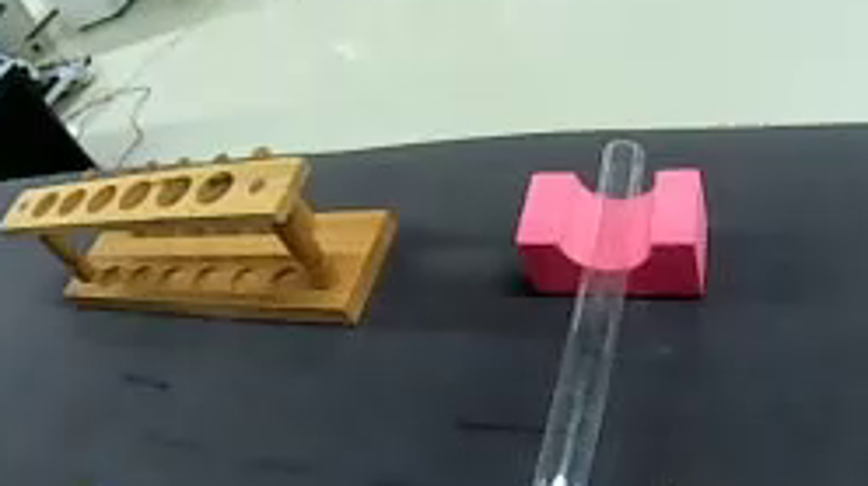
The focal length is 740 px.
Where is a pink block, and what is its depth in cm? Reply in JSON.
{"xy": [568, 229], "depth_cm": 31.6}
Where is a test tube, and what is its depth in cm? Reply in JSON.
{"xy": [589, 344], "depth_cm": 30.4}
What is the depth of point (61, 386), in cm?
43.1
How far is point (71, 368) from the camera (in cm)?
43.9
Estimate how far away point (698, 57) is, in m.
1.693
